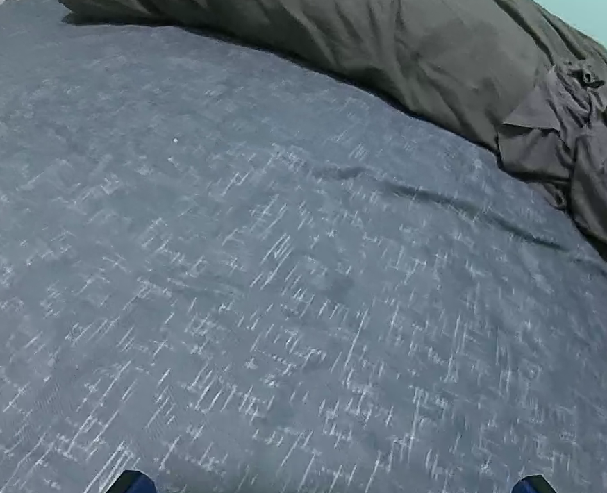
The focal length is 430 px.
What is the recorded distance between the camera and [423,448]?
16.6cm

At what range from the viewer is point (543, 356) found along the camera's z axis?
23.3 centimetres

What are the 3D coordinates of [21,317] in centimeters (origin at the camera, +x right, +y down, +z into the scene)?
(-12.7, 2.4, 16.2)

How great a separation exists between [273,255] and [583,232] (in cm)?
33.1

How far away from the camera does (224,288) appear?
202 mm

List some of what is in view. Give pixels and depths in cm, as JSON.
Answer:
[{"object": "duvet", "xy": [331, 7], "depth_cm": 38.7}]

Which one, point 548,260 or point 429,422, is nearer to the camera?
point 429,422

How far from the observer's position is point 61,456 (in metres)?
0.125

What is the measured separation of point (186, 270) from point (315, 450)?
4.14 inches

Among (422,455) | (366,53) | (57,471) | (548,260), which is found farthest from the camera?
(366,53)

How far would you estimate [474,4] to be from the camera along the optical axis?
1.284 feet

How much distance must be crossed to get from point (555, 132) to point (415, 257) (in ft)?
0.835

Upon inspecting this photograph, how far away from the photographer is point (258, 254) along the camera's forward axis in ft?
0.736

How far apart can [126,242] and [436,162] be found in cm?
26.0

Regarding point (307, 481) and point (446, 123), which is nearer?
point (307, 481)

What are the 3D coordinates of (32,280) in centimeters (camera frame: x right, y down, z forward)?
(-13.0, 0.9, 17.7)

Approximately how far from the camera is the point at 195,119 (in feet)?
1.021

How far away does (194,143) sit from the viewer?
0.287 meters
